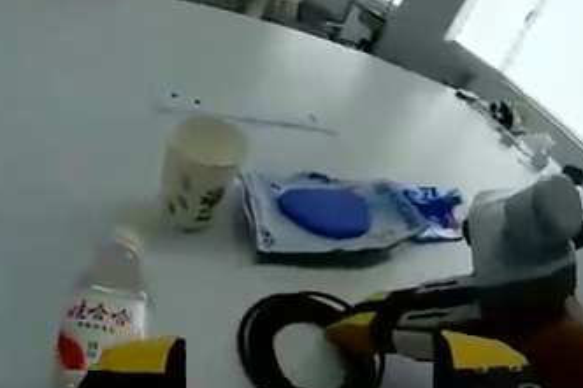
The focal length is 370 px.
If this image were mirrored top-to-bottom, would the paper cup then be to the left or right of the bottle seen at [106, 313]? Right
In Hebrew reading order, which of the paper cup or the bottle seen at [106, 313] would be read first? The paper cup
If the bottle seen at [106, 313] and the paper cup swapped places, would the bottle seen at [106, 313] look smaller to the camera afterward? Yes
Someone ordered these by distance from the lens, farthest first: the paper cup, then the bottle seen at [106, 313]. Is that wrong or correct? Correct
